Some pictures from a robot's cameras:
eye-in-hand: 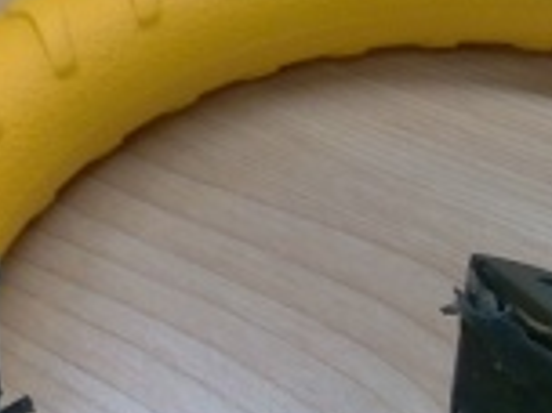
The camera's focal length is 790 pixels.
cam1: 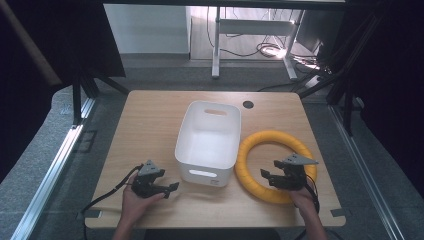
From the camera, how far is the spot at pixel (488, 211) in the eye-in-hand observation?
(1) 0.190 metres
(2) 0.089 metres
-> 1
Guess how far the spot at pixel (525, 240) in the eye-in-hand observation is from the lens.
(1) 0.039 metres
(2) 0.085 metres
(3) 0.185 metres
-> 3
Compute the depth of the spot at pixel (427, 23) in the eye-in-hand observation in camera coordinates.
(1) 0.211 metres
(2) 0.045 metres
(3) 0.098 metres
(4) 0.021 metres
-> 1
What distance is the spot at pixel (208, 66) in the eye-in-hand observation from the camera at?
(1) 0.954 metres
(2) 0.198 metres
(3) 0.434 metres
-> 2
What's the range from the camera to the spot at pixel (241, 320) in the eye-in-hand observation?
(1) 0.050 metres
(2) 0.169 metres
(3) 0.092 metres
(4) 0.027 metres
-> 2
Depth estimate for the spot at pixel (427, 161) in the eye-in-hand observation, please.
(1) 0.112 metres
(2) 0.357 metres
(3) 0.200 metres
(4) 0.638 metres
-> 3
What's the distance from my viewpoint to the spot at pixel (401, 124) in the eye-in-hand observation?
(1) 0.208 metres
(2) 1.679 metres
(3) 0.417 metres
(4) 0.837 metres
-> 1
